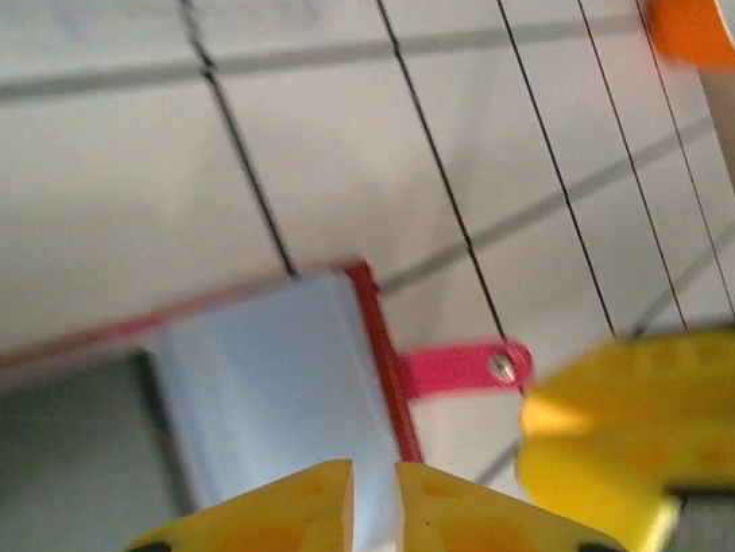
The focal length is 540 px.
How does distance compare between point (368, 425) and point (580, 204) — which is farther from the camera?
point (580, 204)

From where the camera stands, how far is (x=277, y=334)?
18.1cm

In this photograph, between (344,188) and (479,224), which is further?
(479,224)

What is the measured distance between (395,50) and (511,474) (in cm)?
20.9

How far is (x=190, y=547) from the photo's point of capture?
0.205ft

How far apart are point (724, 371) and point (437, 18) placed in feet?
0.72

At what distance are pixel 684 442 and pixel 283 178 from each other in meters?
0.15

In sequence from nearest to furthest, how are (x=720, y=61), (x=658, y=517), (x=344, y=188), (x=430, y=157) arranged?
(x=658, y=517) < (x=344, y=188) < (x=430, y=157) < (x=720, y=61)

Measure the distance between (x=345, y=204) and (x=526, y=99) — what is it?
0.16 metres

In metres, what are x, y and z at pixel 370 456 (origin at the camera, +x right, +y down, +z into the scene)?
(0.001, 0.067, 0.195)

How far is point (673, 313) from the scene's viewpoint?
39.0 cm

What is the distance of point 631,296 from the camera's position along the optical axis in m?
0.35

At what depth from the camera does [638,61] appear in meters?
0.42

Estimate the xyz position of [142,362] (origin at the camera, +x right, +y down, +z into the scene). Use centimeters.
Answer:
(-6.6, 2.5, 15.4)

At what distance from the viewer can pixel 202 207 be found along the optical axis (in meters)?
0.18

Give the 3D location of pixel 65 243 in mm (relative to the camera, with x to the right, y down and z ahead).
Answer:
(-88, -9, 154)

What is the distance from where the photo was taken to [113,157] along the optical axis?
6.54 inches

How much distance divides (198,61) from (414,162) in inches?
4.06

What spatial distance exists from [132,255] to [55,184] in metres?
0.03

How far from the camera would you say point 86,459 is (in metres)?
0.14

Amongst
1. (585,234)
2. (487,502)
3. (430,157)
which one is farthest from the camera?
(585,234)

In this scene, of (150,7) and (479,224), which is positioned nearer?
(150,7)

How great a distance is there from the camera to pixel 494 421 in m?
0.25
